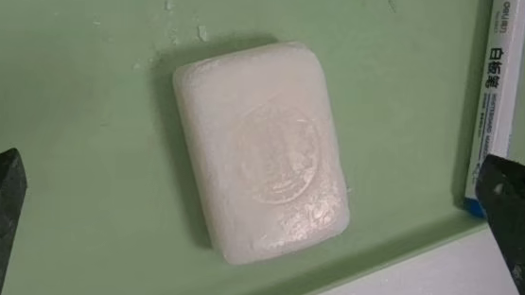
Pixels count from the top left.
Q: Determine whether the soap is narrower than 1.2 in. (Y/N)
A: N
Q: How long is the soap from one end to the other? (Unit: inches) Round it.
A: 3
Q: How far apart, point to point, are the marker seen at x=500, y=50 and the soap seen at x=264, y=149? (Unit: inches) Round it.
A: 5
Q: What distance separates the marker from the camera? (Unit: inches) Round it.
A: 11
Q: How far away does the soap sit from the point where this was shot? (Unit: inches) Round it.
A: 10
